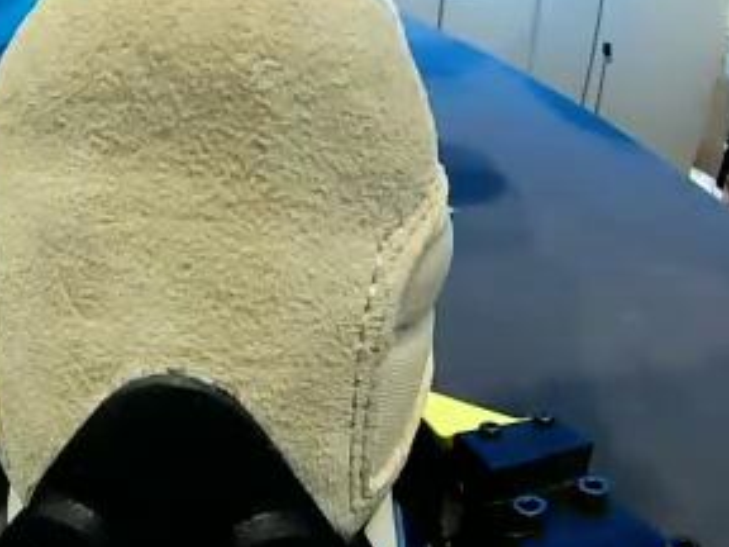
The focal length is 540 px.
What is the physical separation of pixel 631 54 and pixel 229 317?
2652 millimetres

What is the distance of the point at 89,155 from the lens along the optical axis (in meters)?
0.061

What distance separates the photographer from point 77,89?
0.058 m

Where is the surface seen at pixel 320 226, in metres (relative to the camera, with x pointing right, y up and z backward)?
(-0.006, 0.006, -0.070)

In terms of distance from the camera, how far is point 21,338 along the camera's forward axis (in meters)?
0.064

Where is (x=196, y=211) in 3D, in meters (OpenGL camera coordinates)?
(-0.021, 0.008, -0.065)

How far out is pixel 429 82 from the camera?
1.681 ft

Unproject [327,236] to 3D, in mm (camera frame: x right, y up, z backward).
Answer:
(-5, 5, -70)

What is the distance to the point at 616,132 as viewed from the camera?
47.5cm

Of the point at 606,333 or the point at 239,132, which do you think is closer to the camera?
the point at 239,132

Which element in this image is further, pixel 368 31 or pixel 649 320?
pixel 649 320

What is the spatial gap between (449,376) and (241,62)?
138 mm

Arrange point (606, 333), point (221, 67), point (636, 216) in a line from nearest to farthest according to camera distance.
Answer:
point (221, 67)
point (606, 333)
point (636, 216)

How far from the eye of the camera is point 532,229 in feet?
0.906

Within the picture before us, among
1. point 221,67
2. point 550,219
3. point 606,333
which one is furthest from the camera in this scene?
point 550,219

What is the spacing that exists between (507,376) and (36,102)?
165 mm

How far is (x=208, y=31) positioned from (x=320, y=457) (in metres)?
0.060

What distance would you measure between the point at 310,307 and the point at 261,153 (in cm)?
2.1

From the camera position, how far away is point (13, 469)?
0.068m

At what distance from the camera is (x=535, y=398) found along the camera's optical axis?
0.571 ft

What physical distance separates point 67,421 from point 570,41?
8.379 feet

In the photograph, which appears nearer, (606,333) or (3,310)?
(3,310)

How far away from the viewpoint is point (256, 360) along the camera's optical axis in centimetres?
6.9
